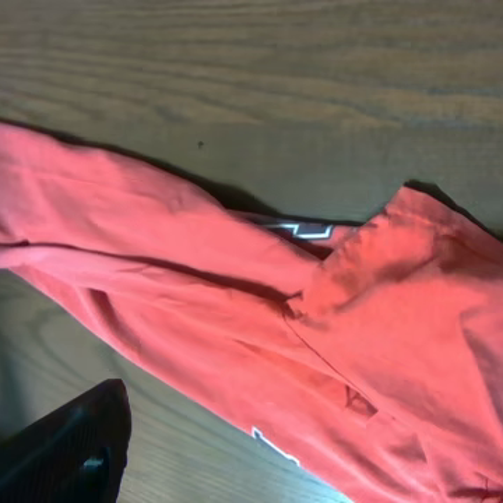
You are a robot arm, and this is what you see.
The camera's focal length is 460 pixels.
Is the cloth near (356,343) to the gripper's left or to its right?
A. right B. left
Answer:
A. right
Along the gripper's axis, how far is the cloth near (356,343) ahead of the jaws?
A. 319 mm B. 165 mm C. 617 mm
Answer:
B. 165 mm
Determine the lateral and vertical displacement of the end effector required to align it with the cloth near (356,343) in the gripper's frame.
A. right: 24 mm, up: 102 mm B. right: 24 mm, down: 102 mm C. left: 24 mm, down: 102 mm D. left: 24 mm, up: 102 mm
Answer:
B. right: 24 mm, down: 102 mm
